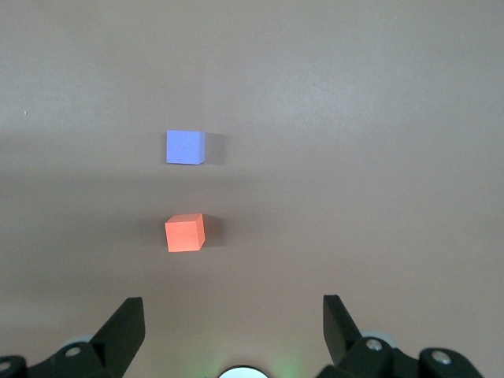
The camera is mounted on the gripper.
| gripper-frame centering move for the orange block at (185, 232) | 118 mm to the left / 72 mm down. |
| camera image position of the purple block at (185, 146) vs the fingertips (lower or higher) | Higher. |
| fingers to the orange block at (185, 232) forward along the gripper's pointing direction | 424 mm. |
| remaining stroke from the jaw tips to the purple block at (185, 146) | 406 mm. |
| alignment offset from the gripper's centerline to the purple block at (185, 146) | 110 mm to the left / 93 mm up. |
